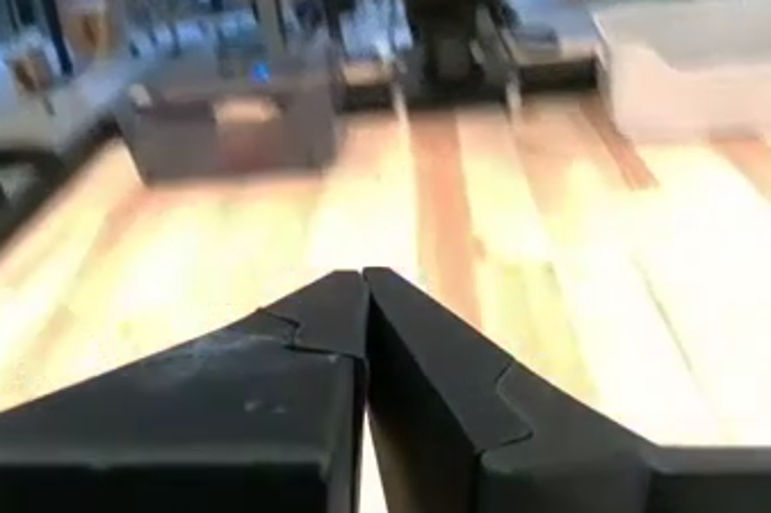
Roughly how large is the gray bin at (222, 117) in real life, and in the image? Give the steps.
Real span: about 18.9 cm
Edge pixels: (120, 125), (336, 107)
Span in pixels = sqrt((336 - 120)^2 + (125 - 107)^2) = 217 px
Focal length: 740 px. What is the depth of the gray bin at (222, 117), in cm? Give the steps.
Distance = focal length * real span / span in pixels = 740 * 18.9 / 217 = 64.5 cm
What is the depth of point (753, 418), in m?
0.31
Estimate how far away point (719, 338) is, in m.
0.36
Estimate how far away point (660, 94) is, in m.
0.56
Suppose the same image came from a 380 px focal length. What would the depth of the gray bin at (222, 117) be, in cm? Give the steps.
Distance = focal length * real span / span in pixels = 380 * 18.9 / 217 = 33.1 cm
